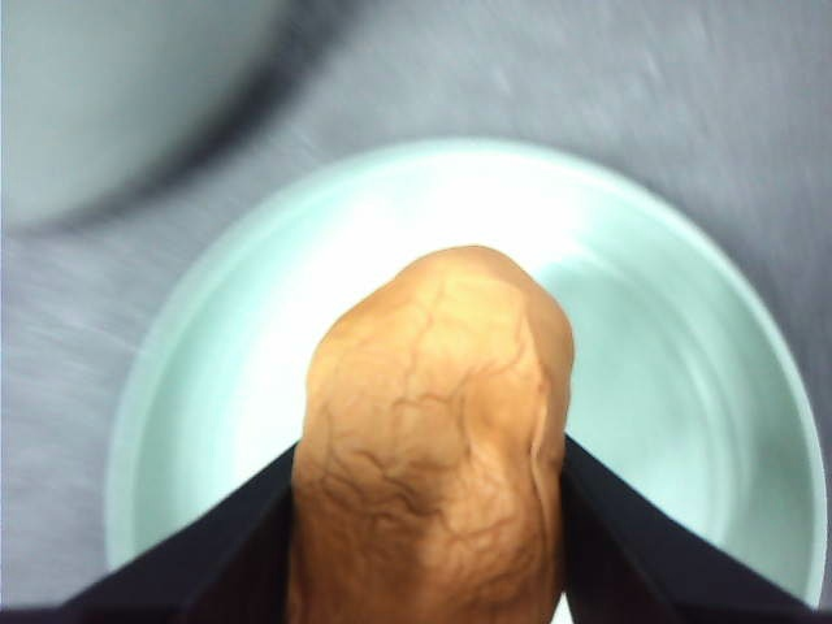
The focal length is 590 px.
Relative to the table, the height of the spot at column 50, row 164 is 4.2 cm.
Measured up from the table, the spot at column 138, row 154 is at 2.2 cm.
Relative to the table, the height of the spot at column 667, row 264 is 1.5 cm.
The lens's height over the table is 18.7 cm.
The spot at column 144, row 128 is 3.0 cm above the table.
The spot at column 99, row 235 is 0.0 cm above the table.
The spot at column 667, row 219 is 2.4 cm above the table.
